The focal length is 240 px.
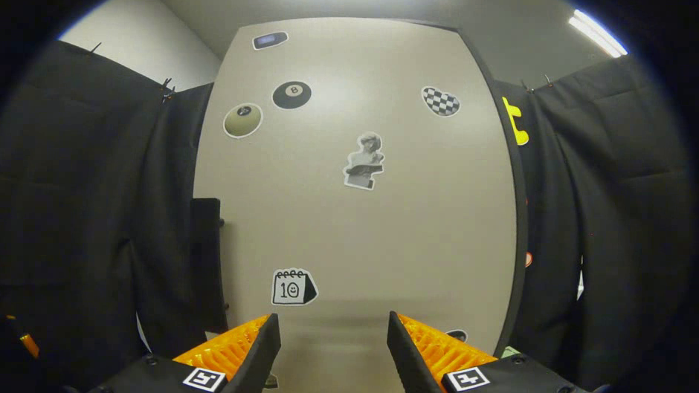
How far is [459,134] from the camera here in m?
0.224

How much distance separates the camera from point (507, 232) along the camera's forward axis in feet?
0.674

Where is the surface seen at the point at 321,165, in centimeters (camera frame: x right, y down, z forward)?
(-2.6, -3.4, 22.1)

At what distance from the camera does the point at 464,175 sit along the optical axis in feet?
0.711

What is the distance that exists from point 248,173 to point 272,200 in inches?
1.57

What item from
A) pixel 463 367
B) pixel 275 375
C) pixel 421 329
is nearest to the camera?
pixel 463 367

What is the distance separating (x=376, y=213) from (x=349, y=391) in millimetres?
230

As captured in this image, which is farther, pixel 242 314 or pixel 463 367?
pixel 242 314

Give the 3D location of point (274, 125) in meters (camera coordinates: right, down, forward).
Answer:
(-0.076, -0.085, 0.225)

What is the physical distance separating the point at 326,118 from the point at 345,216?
0.114m

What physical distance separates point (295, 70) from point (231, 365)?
0.301 metres

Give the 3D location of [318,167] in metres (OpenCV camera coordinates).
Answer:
(-0.029, -0.031, 0.220)

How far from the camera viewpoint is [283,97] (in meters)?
0.228

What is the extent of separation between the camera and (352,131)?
0.744ft

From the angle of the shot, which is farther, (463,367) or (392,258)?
(392,258)

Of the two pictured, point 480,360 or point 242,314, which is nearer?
point 480,360

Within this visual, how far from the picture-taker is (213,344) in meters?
0.081

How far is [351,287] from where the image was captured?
198 mm

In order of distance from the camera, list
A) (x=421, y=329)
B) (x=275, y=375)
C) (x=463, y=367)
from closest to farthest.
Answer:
(x=463, y=367)
(x=421, y=329)
(x=275, y=375)

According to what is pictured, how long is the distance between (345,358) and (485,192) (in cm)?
23.8

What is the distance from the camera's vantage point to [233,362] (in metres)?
0.070

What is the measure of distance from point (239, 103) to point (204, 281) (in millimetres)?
212

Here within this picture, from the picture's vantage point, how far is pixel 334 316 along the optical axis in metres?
0.192
